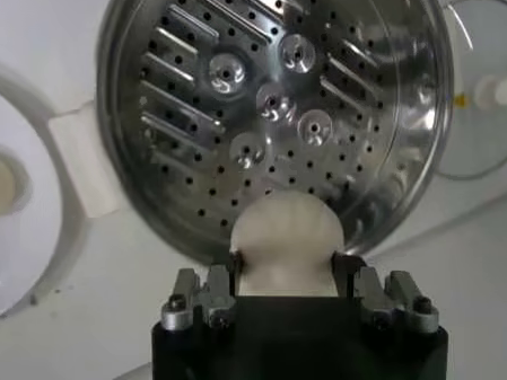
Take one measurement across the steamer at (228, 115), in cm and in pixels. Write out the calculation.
Real span ≈ 30.0 cm
Opposite edges: (98, 115), (451, 115)
Span in the image = 451 − 98 = 353 px
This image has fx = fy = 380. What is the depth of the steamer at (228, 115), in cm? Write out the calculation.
Distance from the camera = focal length × real span / span in the image = 380 × 30.0 / 353 = 32.3 cm
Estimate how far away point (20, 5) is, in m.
0.408
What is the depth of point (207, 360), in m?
0.126
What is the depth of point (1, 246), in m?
0.437
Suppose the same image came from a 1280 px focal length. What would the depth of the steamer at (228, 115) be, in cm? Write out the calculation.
Distance from the camera = focal length × real span / span in the image = 1280 × 30.0 / 353 = 108.8 cm
